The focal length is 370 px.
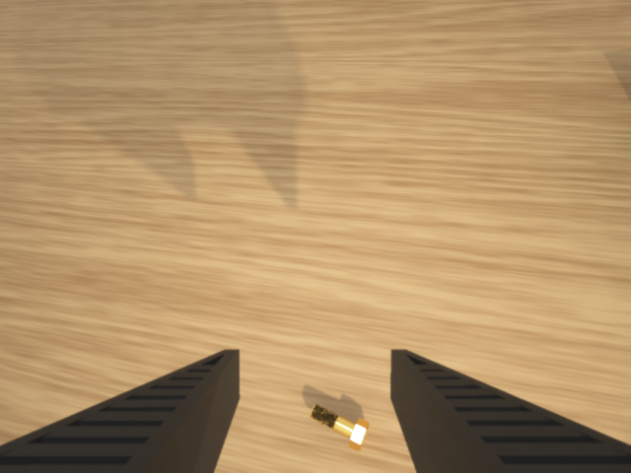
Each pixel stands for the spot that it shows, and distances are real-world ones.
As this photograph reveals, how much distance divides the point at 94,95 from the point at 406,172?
0.30m

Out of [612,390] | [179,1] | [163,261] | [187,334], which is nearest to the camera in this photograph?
[612,390]

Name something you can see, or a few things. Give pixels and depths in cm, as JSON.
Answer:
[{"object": "bolt", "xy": [342, 426], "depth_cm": 18.7}]

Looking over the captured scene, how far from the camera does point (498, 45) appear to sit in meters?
0.31

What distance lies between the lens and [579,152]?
252 mm

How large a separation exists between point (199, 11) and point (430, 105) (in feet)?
0.90

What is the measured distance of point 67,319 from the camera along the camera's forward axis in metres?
0.25

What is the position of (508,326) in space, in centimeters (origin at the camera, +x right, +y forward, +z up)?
(10.7, 20.7, -5.0)

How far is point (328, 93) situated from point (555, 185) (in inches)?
7.20

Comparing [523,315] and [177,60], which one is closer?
[523,315]

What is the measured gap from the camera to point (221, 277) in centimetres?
24.7

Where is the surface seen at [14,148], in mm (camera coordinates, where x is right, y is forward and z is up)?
(-272, 337, 80)

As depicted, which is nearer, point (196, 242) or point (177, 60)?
point (196, 242)

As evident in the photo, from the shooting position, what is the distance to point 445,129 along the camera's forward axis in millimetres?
277

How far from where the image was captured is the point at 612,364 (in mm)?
192

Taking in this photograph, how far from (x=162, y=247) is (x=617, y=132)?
1.066 feet

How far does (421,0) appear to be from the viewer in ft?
1.15

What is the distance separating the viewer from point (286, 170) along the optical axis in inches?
11.04
